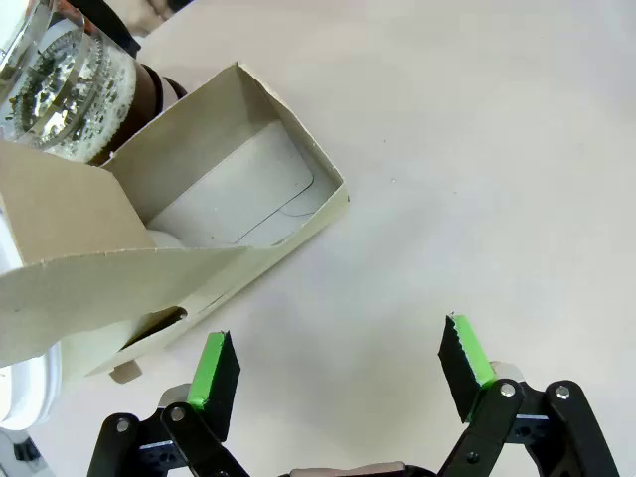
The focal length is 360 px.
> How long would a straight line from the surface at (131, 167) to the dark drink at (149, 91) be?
5.1 cm
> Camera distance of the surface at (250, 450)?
24.4 cm
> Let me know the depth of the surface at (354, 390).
23.6 cm
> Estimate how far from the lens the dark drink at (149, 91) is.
20.0 cm
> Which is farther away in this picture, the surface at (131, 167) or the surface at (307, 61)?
The surface at (307, 61)
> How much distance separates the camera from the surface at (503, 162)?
23.0 cm
